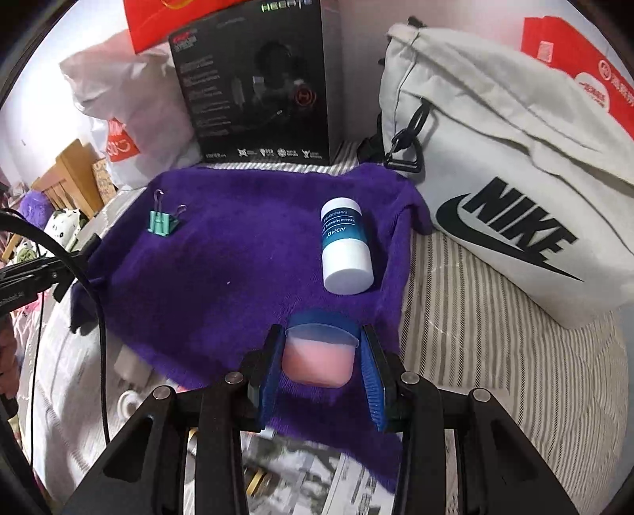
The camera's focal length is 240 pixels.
Measured from the camera, what are the coordinates of the white-and-teal tube along x right, y up, z backward? Please use cm.
Answer: (1.7, 1.7, -16.9)
With the camera at the origin and axes x right, y up, z backward, what are the coordinates of the small jar in cm?
Answer: (-0.2, -3.9, -10.4)
